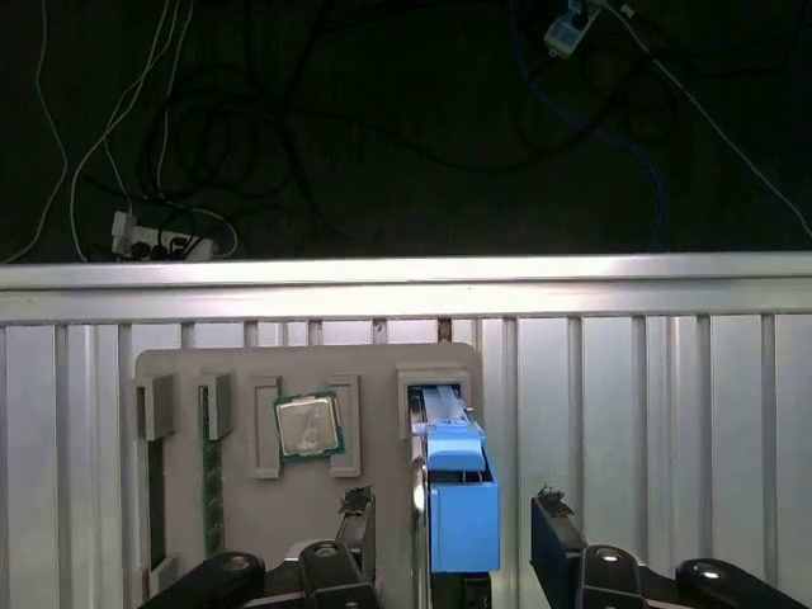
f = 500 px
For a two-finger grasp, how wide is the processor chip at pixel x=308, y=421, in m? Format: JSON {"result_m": 0.035}
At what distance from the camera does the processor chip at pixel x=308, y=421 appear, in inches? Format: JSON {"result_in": 11.4}
